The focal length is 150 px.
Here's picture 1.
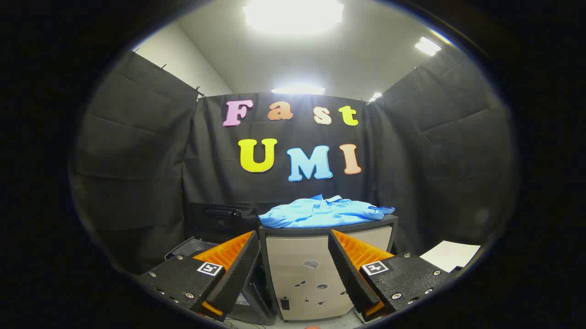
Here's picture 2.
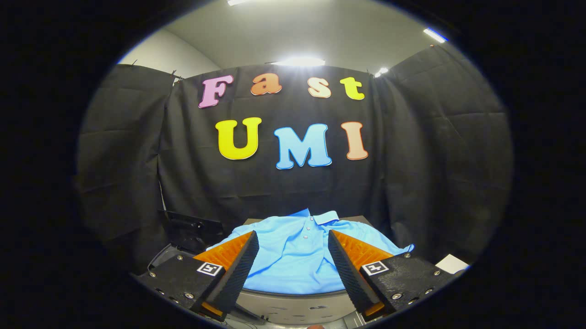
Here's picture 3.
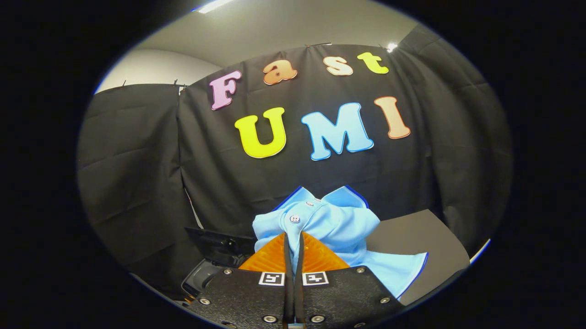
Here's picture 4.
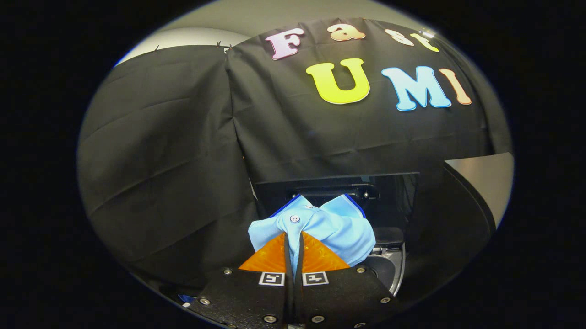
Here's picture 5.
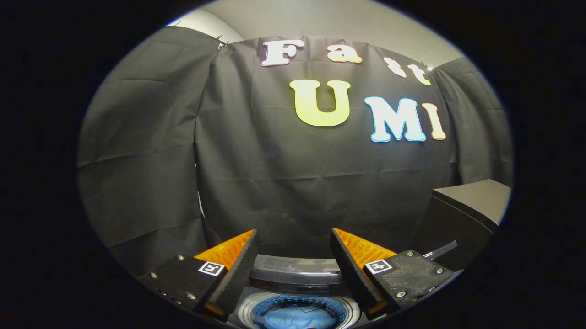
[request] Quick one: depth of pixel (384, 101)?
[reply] The estimated depth of pixel (384, 101) from the camera is 64.2 centimetres.
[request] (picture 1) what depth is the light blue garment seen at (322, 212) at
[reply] Relative to the camera, the light blue garment seen at (322, 212) sits at a depth of 42.3 centimetres.
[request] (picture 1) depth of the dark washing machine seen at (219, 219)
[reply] From the lens, the dark washing machine seen at (219, 219) is about 56.3 centimetres away.
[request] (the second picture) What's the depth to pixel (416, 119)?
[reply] The z-distance from the camera to pixel (416, 119) is 59.2 centimetres.
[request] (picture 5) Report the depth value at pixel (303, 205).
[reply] The camera is separated from pixel (303, 205) by 68.8 centimetres.
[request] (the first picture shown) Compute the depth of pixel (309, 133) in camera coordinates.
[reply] Relative to the camera, pixel (309, 133) sits at a depth of 122.1 centimetres.
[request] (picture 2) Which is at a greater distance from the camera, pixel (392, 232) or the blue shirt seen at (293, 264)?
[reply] Looking at pixel (392, 232) and the blue shirt seen at (293, 264), the one further back is pixel (392, 232).
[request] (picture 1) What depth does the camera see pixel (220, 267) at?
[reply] Pixel (220, 267) appears at a camera distance of 6.5 centimetres.
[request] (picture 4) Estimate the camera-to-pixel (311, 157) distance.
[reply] Pixel (311, 157) lies at roughly 75.8 centimetres from the camera.
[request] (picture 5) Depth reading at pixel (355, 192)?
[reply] The camera sees pixel (355, 192) at a depth of 69.0 centimetres.
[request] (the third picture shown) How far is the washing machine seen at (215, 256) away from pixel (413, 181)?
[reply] The distance separating the washing machine seen at (215, 256) and pixel (413, 181) is roughly 107.0 centimetres.
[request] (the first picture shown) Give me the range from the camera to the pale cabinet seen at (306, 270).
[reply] Measured from the camera, the pale cabinet seen at (306, 270) is 32.3 centimetres away.
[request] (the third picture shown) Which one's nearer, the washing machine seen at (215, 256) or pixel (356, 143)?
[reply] Of the washing machine seen at (215, 256) and pixel (356, 143), the camera is closer to the washing machine seen at (215, 256).
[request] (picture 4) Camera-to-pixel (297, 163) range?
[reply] The camera is separated from pixel (297, 163) by 77.6 centimetres.
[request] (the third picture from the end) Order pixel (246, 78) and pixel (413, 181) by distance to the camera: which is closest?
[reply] In the comparison between pixel (246, 78) and pixel (413, 181), the closer to the camera is pixel (413, 181).
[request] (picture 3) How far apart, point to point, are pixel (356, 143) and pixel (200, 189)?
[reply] Measured point to point, pixel (356, 143) and pixel (200, 189) are 98.9 centimetres apart.
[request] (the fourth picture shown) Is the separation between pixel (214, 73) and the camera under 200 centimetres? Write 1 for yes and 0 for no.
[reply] 1
